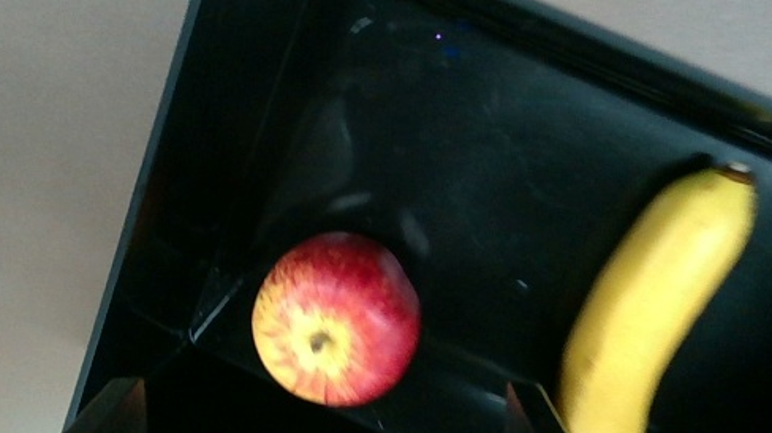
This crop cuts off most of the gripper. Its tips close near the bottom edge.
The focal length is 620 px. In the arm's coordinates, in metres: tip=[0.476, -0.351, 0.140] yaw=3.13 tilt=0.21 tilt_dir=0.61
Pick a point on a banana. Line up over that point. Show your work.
Banana: at (684, 244)
Where the gripper would land: (378, 283)
Offset right in the image ≈ 0.124 m
Offset up in the image ≈ 0.016 m
Image right, in the arm's axes = (cos(yaw), sin(yaw)) = (cos(3.13), sin(3.13)) = (-1.000, 0.012)
Image up, in the arm's axes = (-sin(yaw), cos(yaw)) = (-0.012, -1.000)
Move = offset right × image right + offset up × image up = 0.124 × (-1.000, 0.012) + 0.016 × (-0.012, -1.000) = (-0.124, -0.015) m
Target = tip + move = (0.476, -0.351) + (-0.124, -0.015) = (0.352, -0.366) m
Distance to move = √((-0.124)² + (-0.015)²) = 0.125 m
Lined up to begin with (within 0.02 m)? 0.125 ≥ 0.02, so no
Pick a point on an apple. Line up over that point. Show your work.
Apple: at (336, 320)
Where the gripper would land: (378, 283)
Offset right in the image ≈ -0.017 m
Offset up in the image ≈ -0.013 m
Image right, in the arm's axes = (cos(yaw), sin(yaw)) = (cos(3.13), sin(3.13)) = (-1.000, 0.012)
Image up, in the arm's axes = (-sin(yaw), cos(yaw)) = (-0.012, -1.000)
Move = offset right × image right + offset up × image up = -0.017 × (-1.000, 0.012) + (-0.013) × (-0.012, -1.000) = (0.017, 0.013) m
Target = tip + move = (0.476, -0.351) + (0.017, 0.013) = (0.493, -0.338) m
Distance to move = √(0.017² + 0.013²) = 0.021 m
Lined up to begin with (within 0.02 m)? 0.021 ≥ 0.02, so no
